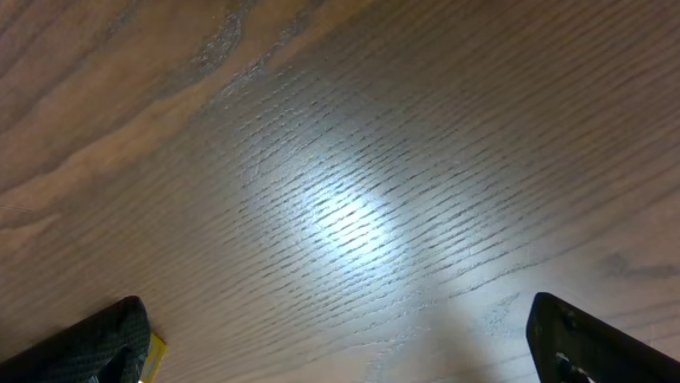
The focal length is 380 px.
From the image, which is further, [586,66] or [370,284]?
[370,284]

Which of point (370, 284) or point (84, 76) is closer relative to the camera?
point (84, 76)

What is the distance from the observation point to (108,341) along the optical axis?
78mm

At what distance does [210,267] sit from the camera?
21.6cm

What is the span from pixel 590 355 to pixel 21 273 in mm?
275

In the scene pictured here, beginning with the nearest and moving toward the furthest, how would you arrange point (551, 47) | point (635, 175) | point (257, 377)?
point (551, 47) < point (635, 175) < point (257, 377)

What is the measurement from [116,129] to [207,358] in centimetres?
16.0

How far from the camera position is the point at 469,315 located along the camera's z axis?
0.761ft

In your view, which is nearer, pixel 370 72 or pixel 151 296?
pixel 370 72

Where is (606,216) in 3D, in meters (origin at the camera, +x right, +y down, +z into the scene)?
(0.137, 0.013, 0.199)

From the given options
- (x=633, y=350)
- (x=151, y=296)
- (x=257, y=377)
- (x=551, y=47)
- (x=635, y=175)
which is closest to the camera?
(x=633, y=350)

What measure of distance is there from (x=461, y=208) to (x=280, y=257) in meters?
0.100

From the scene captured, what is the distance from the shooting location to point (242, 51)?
0.161 metres

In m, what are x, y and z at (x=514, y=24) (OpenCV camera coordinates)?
(0.071, -0.068, 0.156)

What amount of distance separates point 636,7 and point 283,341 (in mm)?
245

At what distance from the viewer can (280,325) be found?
23.6 cm

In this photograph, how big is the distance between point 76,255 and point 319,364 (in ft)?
0.531

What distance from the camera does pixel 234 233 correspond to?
0.205 meters

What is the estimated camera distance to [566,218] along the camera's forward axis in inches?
7.85

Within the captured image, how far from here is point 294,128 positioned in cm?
17.7

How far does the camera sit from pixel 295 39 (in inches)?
6.24

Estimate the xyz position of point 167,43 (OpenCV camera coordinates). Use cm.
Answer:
(-7.3, -6.3, 15.9)

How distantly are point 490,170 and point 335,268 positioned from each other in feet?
0.317
